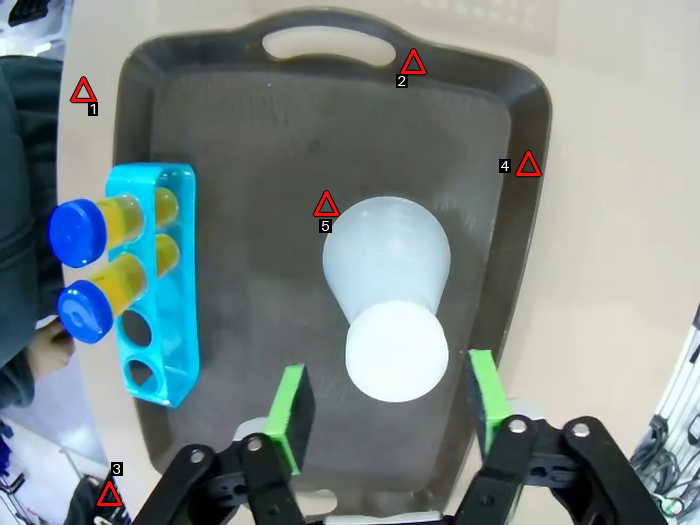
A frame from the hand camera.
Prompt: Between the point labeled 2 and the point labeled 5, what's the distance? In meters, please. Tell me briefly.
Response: Around 0.109 meters, point to point.

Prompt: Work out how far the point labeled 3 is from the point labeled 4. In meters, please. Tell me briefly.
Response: Just about 1.666 meters.

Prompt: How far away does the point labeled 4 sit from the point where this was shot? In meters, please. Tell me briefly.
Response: Maybe 0.231 meters.

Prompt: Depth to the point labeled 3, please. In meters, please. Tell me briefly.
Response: The depth is 1.140 meters.

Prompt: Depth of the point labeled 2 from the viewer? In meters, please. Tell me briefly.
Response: About 0.221 meters from the camera.

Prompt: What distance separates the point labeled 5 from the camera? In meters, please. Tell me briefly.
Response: Roughly 0.263 meters.

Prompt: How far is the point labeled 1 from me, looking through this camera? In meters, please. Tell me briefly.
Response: I'd say 0.245 meters.

